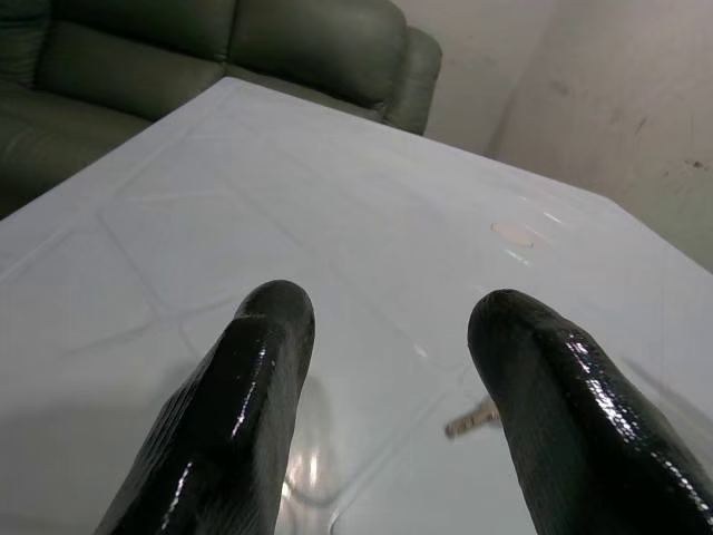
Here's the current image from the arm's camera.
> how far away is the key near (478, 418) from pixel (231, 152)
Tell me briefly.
Around 35.3 cm, point to point.
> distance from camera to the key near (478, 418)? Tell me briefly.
About 22.6 cm from the camera.
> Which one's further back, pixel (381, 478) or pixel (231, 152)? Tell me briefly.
Farther: pixel (231, 152)
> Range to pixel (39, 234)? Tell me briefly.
Somewhere near 24.3 cm.
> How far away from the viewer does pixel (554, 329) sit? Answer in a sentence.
I'd estimate 7.9 cm.
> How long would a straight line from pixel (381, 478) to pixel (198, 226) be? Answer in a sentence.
It comes to 20.6 cm.
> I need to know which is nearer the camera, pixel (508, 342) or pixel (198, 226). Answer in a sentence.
It's pixel (508, 342).
